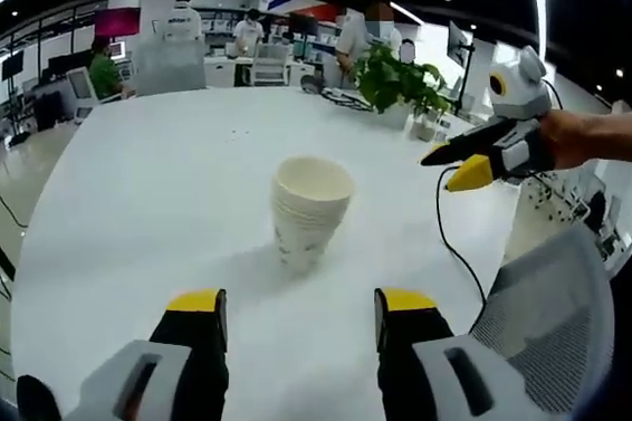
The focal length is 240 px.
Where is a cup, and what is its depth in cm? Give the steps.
Position in the image: (312, 189)
Edge pixels: (272, 199), (336, 226)
Size in the image = sqrt((336 - 272)^2 + (226 - 199)^2) = 69 px
Real size: about 6.4 cm
Depth = focal length * real size / size in the image = 240 * 6.4 / 69 = 22.3 cm
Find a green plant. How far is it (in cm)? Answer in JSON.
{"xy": [389, 80], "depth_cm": 70.5}
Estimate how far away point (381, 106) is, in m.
0.806
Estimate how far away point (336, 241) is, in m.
0.307
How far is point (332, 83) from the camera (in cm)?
149.6
